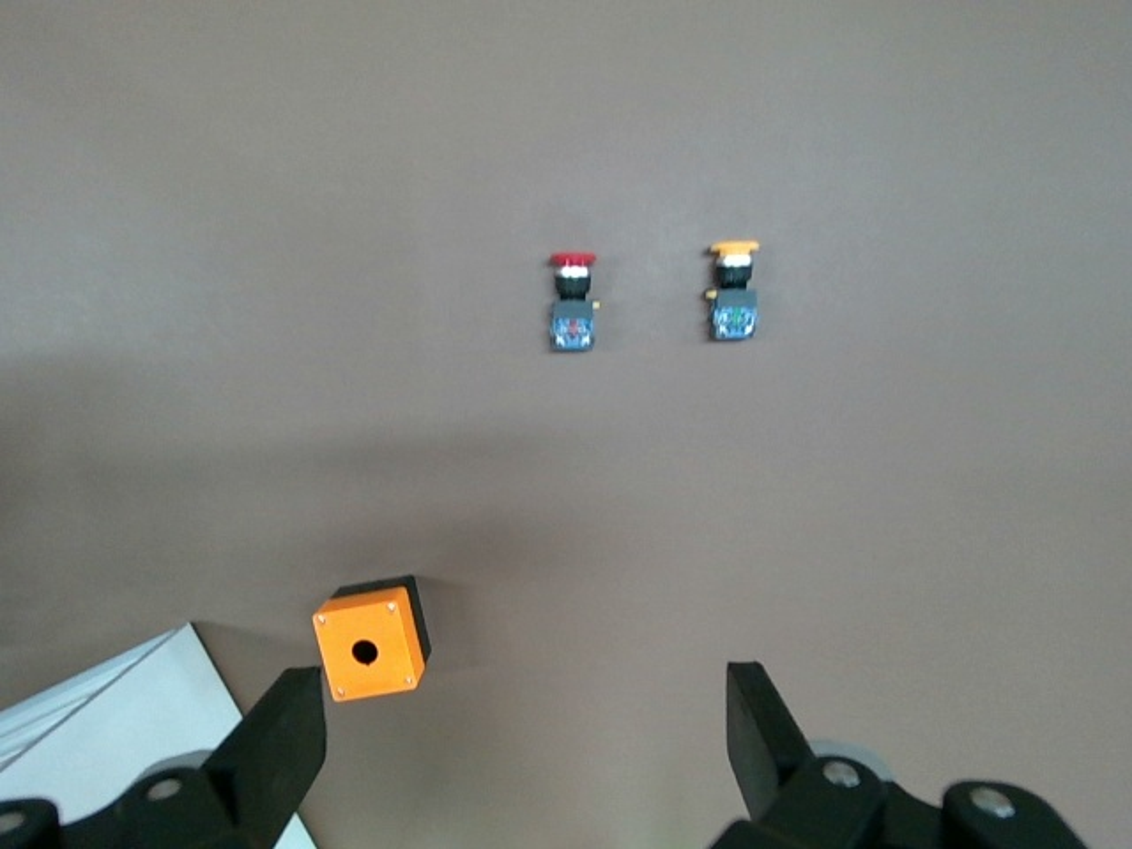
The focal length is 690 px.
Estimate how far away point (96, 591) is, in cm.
61.3
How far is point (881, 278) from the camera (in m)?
0.572
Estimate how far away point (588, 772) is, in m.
0.638
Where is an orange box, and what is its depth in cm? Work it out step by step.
Location: (372, 632)
Opposite edges: (321, 651), (424, 627)
Size in pixels = sqrt((424 - 321)**2 + (651 - 627)**2) = 106 px
True size ~ 8.5 cm
Distance = focal length * true size / size in pixels = 690 * 8.5 / 106 = 55.3 cm
